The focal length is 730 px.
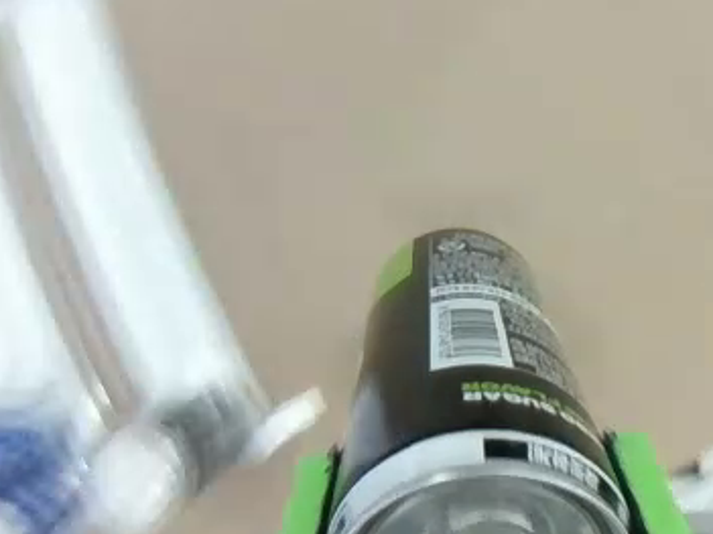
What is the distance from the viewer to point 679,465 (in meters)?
0.45

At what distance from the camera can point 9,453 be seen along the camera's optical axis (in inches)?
16.43

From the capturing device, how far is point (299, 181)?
0.48 meters

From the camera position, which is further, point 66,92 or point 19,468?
point 66,92

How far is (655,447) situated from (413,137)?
26.2cm

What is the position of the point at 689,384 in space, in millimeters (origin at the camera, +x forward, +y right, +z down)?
(448, 220, 79)

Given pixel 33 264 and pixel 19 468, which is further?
pixel 33 264

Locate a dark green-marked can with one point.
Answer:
[470,362]

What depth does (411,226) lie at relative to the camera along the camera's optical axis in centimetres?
46.8

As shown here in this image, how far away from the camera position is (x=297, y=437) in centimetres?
47.6

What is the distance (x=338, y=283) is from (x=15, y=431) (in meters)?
0.23

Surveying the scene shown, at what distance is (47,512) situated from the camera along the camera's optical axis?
0.42 metres

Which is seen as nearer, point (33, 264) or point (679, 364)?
point (679, 364)

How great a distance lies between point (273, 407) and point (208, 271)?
0.326ft

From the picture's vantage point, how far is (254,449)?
46.5 cm

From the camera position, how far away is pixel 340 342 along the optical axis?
474mm

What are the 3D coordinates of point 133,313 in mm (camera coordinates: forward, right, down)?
(484, -152, 31)

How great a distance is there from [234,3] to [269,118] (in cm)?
8.7
